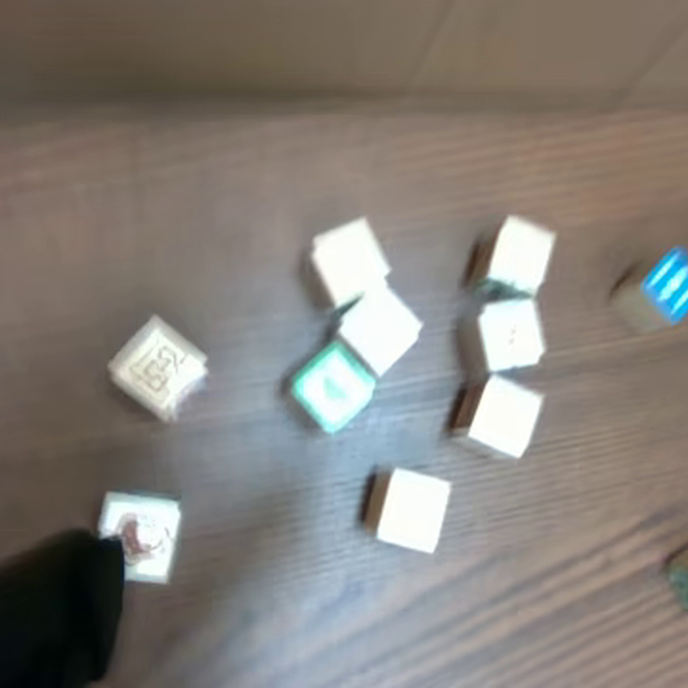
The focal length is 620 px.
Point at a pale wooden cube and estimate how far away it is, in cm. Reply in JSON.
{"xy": [409, 495], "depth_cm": 29.2}
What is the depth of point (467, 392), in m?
0.33
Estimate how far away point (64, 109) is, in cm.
31.4
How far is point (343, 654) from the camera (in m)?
0.30
